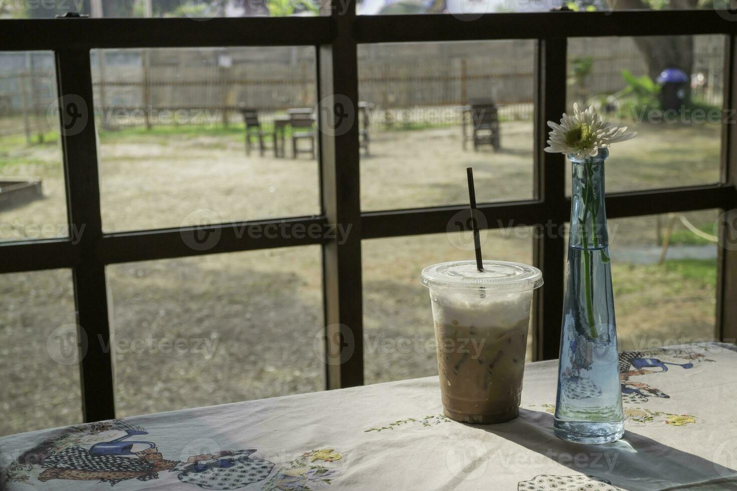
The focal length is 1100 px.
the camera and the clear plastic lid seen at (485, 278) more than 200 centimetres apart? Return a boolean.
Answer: False
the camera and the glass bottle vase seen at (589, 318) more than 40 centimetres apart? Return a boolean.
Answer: True
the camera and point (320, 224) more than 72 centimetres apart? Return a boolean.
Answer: True
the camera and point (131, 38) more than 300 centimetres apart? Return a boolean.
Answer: False
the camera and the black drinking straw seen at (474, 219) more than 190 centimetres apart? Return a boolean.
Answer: False
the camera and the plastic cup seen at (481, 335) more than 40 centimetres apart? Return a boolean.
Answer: True
